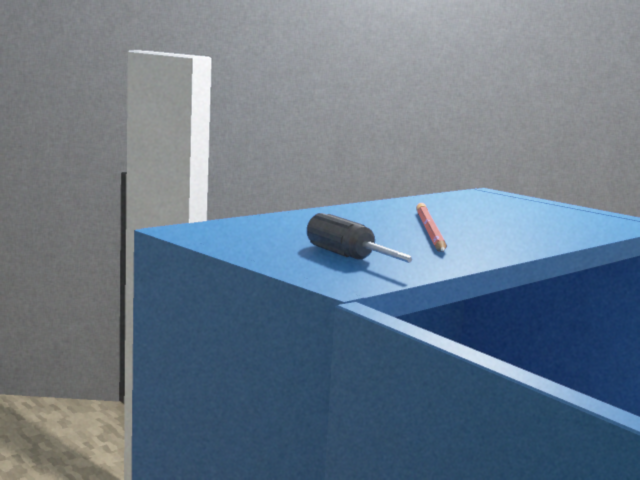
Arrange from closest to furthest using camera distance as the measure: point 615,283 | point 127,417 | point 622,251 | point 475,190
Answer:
1. point 622,251
2. point 615,283
3. point 475,190
4. point 127,417

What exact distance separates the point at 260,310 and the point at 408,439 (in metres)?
0.13

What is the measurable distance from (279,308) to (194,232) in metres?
0.13

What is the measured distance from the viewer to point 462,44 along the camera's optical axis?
3.29 metres

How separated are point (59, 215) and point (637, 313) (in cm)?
296.9

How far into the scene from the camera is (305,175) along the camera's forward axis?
340.0 cm

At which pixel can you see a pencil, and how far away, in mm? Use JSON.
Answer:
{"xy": [431, 227], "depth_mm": 643}

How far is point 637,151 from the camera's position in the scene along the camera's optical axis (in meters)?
3.35

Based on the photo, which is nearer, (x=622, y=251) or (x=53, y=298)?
(x=622, y=251)

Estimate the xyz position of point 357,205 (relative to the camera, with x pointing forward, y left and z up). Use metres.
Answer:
(0.757, -0.031, 0.028)

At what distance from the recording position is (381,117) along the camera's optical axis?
10.983 ft

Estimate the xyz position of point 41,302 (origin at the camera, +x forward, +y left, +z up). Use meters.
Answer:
(3.532, 1.072, -0.241)

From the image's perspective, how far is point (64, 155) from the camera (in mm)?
3406

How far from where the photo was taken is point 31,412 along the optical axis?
346.7cm

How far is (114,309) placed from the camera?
3531 mm

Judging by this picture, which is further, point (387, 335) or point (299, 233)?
point (299, 233)

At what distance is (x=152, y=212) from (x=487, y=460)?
224.8 centimetres

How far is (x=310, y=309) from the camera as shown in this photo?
0.50 m
